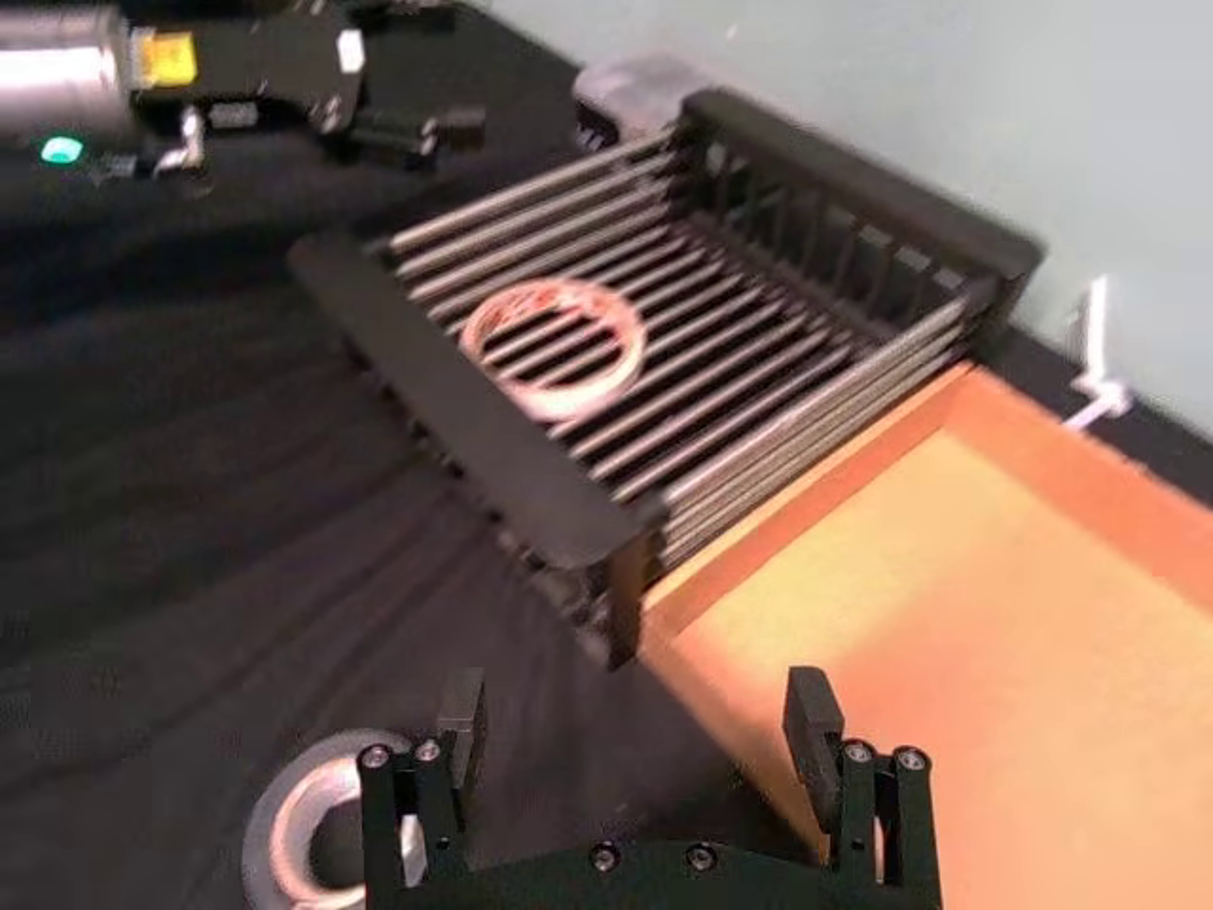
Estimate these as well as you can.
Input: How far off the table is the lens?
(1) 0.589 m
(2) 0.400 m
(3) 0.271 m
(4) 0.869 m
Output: 3
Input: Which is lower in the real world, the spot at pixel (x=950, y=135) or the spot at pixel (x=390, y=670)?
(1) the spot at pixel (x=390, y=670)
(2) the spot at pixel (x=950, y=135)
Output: 1
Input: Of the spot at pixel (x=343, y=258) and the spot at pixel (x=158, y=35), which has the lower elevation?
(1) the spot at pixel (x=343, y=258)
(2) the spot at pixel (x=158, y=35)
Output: 1
